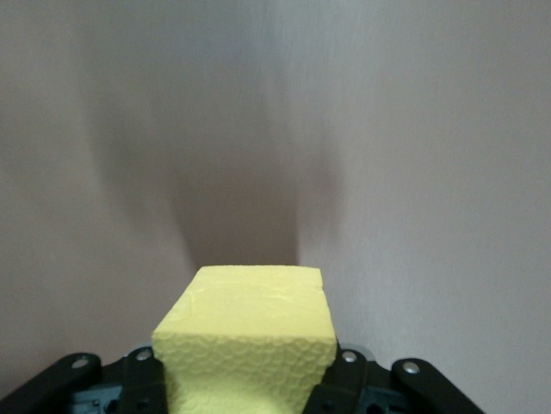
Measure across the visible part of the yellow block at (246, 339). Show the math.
Real size ≈ 6.0 cm
Edge pixels: (152, 339), (336, 339)
Size in pixels = 336 - 152 = 184 px
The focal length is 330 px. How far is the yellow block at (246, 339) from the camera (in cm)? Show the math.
Depth = focal length · real size / size in pixels = 330 · 6.0 / 184 = 10.8 cm
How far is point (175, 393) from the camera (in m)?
0.113
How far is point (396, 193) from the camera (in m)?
0.196
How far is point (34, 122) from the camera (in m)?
0.201
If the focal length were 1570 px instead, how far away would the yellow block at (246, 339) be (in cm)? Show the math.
Depth = focal length · real size / size in pixels = 1570 · 6.0 / 184 = 51.2 cm
